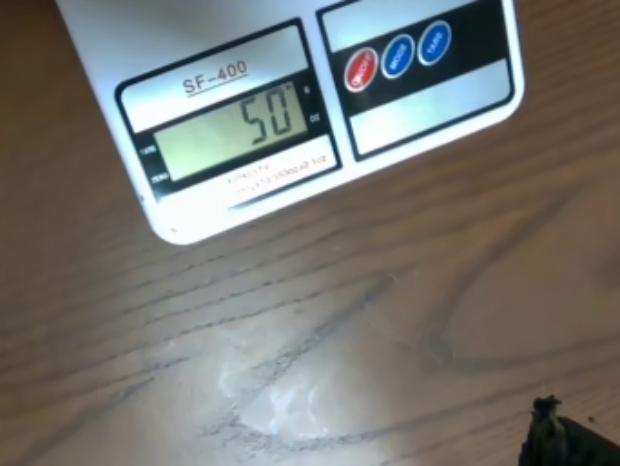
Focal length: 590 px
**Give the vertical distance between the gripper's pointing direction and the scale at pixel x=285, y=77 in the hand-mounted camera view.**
34 mm up

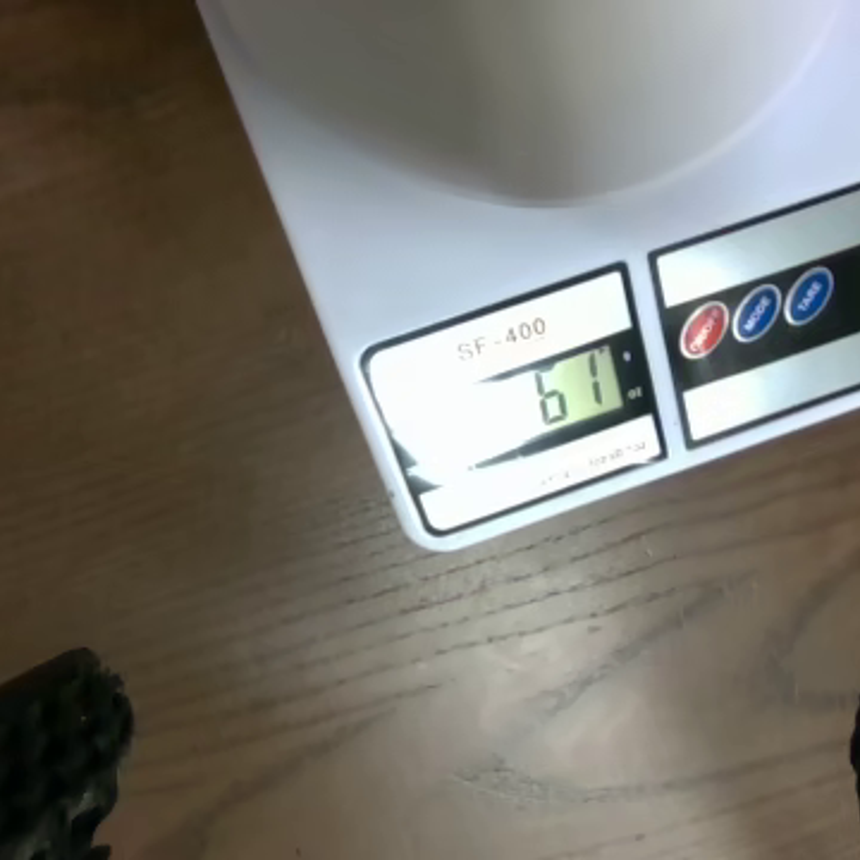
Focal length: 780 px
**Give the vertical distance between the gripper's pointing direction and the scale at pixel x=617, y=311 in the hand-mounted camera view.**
14 mm up

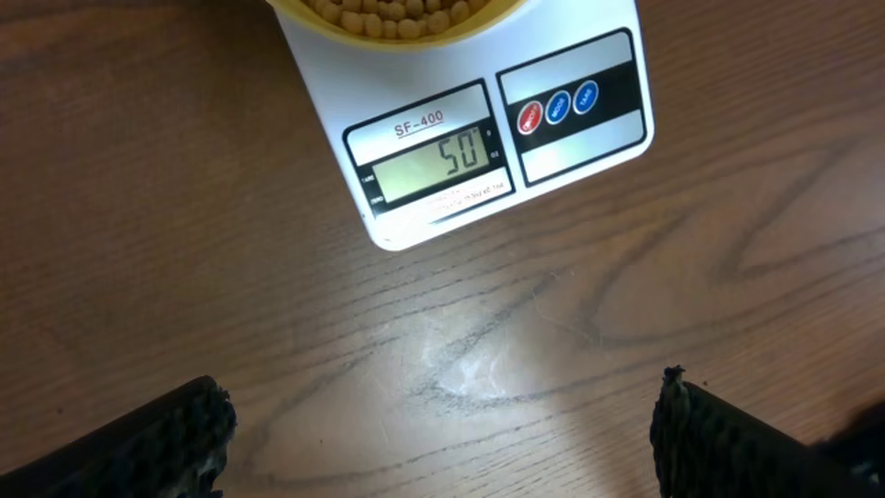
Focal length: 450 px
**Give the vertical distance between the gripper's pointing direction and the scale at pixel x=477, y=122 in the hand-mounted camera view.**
34 mm up

